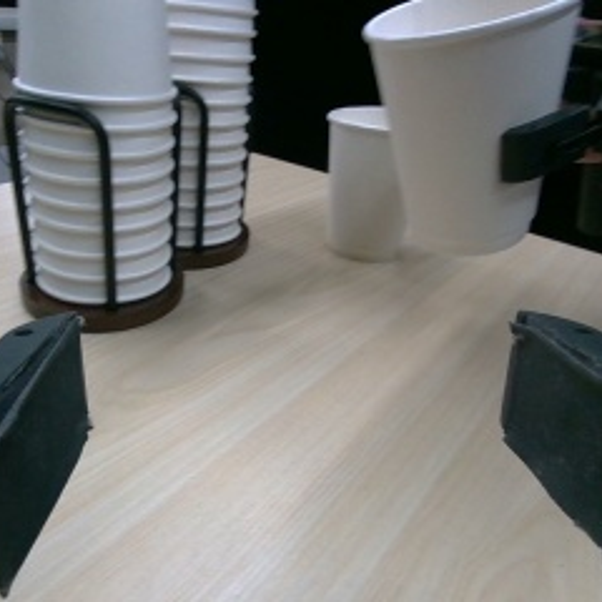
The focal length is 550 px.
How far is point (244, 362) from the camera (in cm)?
31.1
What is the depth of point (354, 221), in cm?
42.8
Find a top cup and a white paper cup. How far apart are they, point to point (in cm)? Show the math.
Top cup: pixel (91, 56), depth ≈ 26.5 cm
White paper cup: pixel (364, 209), depth ≈ 42.1 cm
Difference in the image plane ≈ 17.2 cm
Depth difference = 42.1 - 26.5 = 15.6 cm
Distance = √(difference in the image plane² + depth difference²) = √(17.2² + 15.6²) = 23.2 cm
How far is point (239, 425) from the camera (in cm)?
26.7
